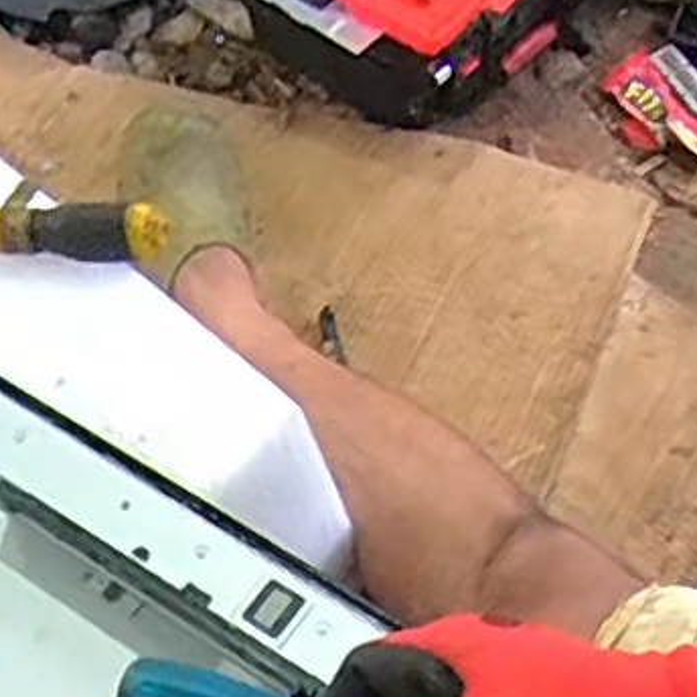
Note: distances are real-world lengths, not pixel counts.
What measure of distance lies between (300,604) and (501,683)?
14.2cm

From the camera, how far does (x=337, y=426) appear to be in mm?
845

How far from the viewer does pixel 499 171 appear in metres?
1.154

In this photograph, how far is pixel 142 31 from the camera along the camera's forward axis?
1.349 meters

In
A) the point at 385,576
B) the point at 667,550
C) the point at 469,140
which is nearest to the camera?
the point at 385,576

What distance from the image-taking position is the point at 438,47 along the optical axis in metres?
1.050

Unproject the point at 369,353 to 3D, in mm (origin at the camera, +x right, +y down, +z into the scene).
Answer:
(19, 5, 1021)

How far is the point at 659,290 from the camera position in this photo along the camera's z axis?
107.6 centimetres

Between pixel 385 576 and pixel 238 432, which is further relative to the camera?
pixel 385 576

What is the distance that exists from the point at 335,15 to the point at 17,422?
610 millimetres

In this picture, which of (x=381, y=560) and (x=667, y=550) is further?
(x=667, y=550)

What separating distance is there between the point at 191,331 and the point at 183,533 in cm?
14.2

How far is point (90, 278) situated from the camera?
701 millimetres

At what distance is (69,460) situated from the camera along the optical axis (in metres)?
0.606

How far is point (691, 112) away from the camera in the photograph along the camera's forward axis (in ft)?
3.999

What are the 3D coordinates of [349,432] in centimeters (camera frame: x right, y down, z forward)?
(0.1, 6.1, 83.8)

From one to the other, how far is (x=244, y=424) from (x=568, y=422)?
1.303 ft

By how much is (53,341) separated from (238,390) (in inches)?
4.54

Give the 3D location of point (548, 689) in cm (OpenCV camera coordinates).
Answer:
(7.7, 13.1, 43.7)

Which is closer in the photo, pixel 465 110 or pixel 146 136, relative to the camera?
pixel 146 136

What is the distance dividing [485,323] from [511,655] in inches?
23.53

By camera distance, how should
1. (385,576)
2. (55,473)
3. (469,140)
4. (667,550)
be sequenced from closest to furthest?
(55,473) < (385,576) < (667,550) < (469,140)

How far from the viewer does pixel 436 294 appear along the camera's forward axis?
1054mm
